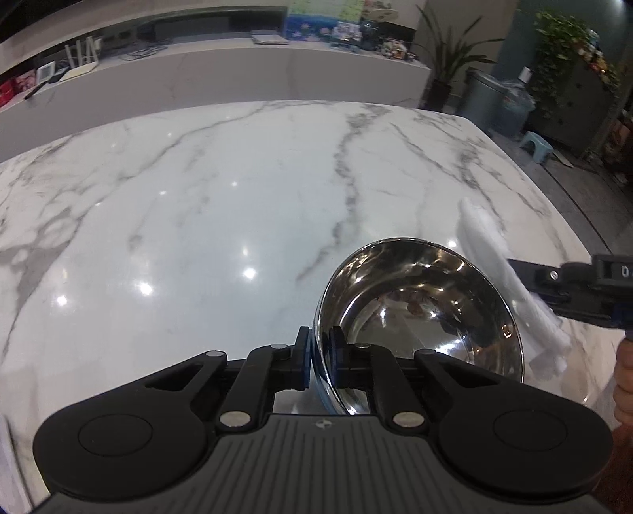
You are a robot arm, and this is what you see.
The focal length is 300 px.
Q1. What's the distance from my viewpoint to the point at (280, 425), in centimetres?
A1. 5.7

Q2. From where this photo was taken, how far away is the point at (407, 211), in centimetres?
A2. 29.5

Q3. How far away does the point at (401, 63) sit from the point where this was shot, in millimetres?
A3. 1164

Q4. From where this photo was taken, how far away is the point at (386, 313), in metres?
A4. 0.174

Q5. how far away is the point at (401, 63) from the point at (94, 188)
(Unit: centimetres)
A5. 143.5

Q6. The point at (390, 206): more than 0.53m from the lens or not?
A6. nope

